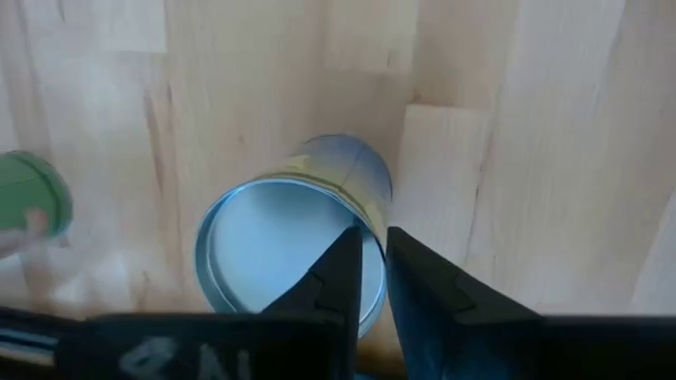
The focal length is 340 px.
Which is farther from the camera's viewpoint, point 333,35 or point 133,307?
point 133,307

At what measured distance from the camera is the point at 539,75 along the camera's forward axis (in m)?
0.170

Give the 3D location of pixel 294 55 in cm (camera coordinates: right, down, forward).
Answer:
(-2.3, -7.3, 18.7)

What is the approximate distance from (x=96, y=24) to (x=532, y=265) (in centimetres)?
29.2

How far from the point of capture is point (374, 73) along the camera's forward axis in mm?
183

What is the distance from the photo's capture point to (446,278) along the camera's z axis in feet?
0.235

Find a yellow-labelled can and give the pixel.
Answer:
[281,248]

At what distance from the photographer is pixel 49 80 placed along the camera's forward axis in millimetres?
216

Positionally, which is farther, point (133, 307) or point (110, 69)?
point (133, 307)

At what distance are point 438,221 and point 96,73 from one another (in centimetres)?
22.6

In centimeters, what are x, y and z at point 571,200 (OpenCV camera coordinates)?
(12.8, 0.6, 18.4)

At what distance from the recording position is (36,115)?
0.739 feet

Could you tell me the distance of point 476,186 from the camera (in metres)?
0.190

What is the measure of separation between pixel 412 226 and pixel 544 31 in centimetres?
12.0

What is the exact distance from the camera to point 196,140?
0.211 m

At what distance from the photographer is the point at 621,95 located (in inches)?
6.57

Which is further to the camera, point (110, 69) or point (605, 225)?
point (110, 69)

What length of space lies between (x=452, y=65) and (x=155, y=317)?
178 mm
